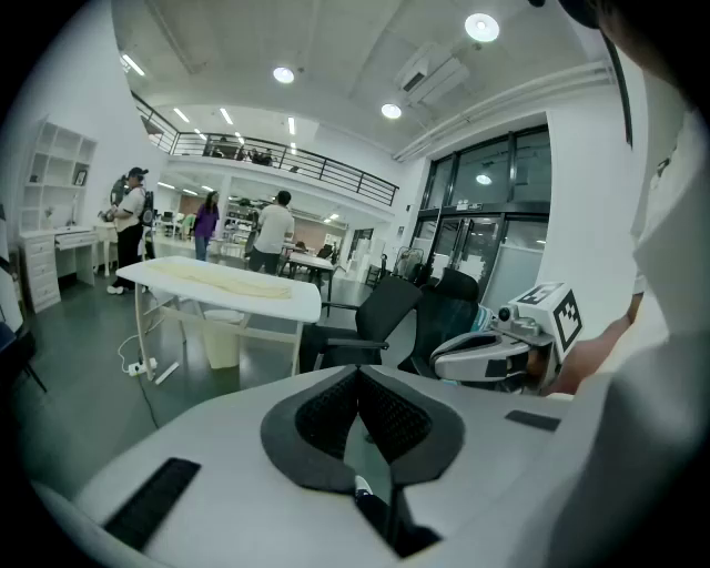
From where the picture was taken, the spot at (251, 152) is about 398 cm away.
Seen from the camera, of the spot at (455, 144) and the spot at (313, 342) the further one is the spot at (455, 144).
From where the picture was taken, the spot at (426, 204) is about 475 cm away.
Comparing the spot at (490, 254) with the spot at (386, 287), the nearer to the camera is the spot at (386, 287).
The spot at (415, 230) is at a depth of 493 cm.
